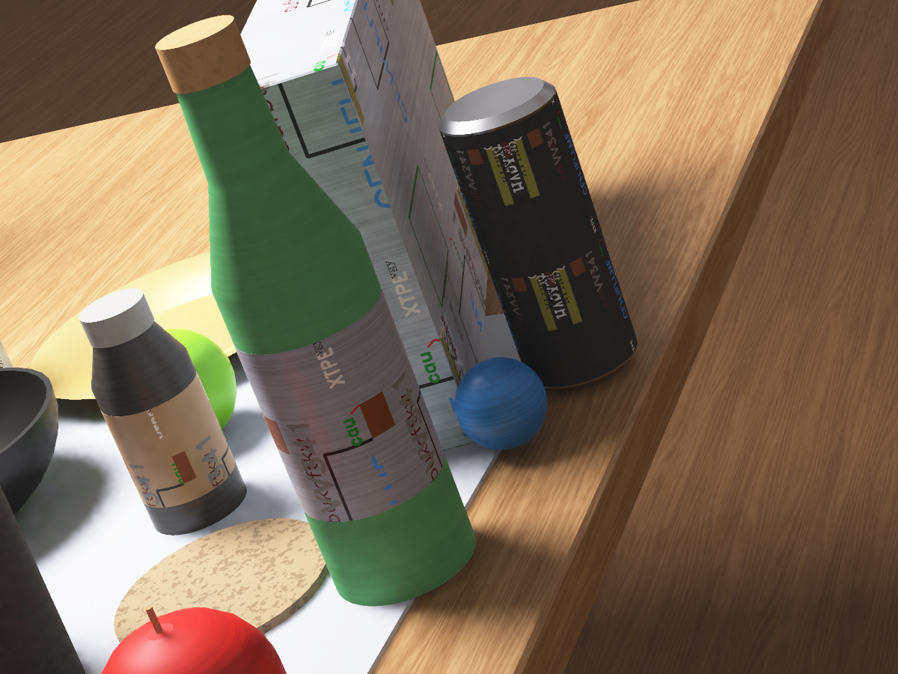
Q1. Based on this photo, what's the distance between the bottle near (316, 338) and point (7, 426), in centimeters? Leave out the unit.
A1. 33.9

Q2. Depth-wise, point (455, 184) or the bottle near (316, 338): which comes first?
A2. bottle near (316, 338)

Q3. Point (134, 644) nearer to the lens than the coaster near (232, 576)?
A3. Yep

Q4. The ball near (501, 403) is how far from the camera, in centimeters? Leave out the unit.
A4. 82.2

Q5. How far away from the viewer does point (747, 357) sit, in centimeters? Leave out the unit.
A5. 228.7

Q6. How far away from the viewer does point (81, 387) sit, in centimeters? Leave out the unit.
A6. 104.0

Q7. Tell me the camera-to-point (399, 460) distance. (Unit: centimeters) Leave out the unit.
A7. 74.2

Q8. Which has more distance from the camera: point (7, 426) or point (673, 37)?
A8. point (673, 37)

